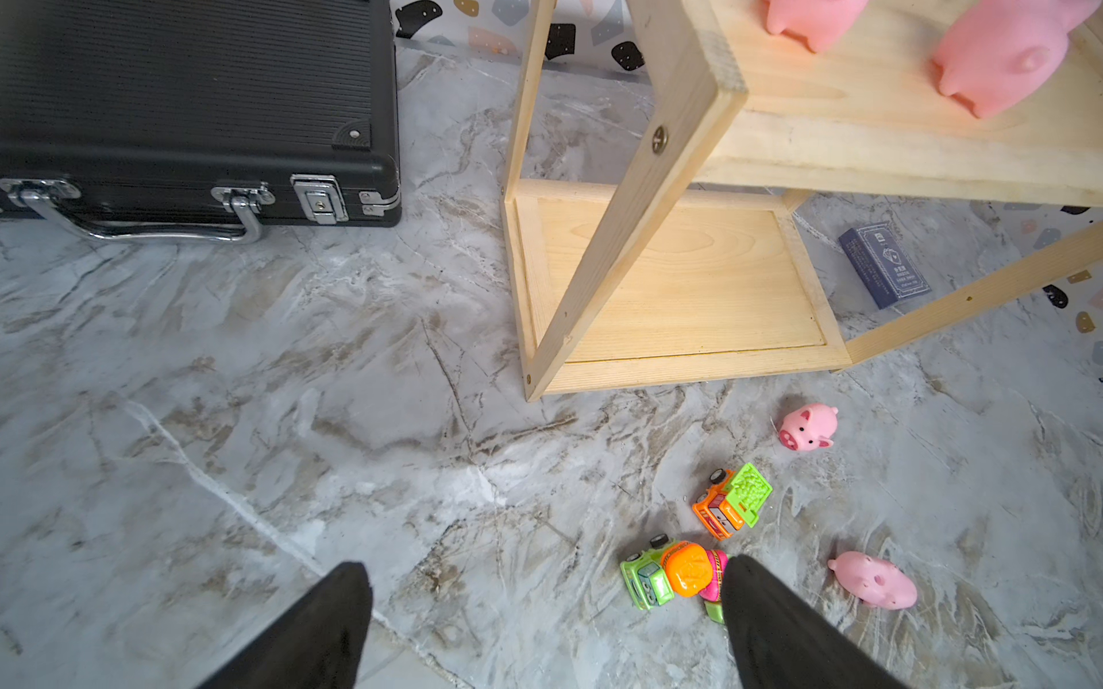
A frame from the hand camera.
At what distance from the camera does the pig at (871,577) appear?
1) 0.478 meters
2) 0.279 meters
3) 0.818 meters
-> 2
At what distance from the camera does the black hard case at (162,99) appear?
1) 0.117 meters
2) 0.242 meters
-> 2
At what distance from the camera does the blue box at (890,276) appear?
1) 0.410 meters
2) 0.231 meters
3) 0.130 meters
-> 1
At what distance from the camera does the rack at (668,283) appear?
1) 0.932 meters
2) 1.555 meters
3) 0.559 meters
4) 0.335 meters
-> 4
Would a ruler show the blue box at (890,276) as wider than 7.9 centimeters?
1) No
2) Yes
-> 1
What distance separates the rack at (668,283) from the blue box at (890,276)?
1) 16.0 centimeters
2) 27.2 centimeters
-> 2
